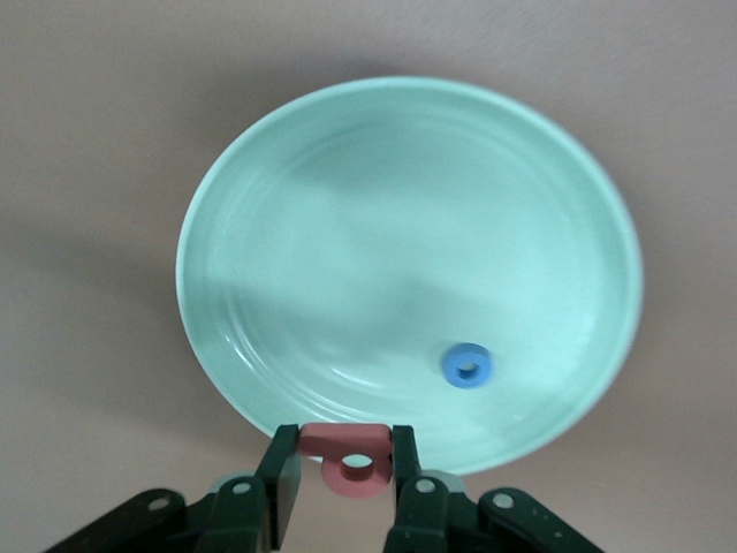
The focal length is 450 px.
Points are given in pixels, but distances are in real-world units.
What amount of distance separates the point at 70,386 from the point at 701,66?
13.66 inches

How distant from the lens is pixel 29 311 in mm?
239

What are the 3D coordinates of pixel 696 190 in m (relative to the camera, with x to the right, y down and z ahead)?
(0.135, -0.038, 0.185)

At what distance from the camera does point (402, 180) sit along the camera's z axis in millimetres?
188

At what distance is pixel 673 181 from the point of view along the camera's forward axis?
0.184 metres

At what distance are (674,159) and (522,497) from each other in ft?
0.496

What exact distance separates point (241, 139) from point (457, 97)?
0.081 metres

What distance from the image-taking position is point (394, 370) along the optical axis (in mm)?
232

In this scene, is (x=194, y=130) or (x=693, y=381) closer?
(x=194, y=130)

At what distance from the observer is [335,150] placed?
182 mm

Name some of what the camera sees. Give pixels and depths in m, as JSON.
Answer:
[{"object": "salmon-red letter", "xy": [352, 462], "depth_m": 0.150}]

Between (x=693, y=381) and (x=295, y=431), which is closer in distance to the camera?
(x=295, y=431)

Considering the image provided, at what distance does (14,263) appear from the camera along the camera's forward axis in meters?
0.226

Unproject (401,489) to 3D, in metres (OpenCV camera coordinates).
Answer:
(0.008, 0.056, 0.119)

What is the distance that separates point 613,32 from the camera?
162mm

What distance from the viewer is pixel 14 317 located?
0.795 feet

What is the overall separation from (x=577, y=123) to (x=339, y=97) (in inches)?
3.75

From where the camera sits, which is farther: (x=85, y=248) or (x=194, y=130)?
(x=85, y=248)
